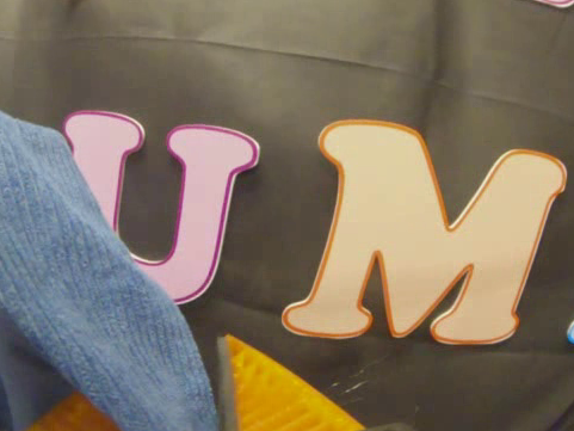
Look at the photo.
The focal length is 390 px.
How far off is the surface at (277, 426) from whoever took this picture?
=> Somewhere near 84 millimetres.
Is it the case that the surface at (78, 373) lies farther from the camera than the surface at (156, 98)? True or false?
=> false
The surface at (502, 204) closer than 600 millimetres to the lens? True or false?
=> true
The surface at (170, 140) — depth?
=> Its depth is about 465 millimetres.
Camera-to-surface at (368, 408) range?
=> About 452 millimetres from the camera.
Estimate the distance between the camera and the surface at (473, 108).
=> Close to 445 millimetres.
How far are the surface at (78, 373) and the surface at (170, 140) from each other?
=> It comes to 433 millimetres.
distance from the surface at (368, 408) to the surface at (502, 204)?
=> Best guess: 341 millimetres.
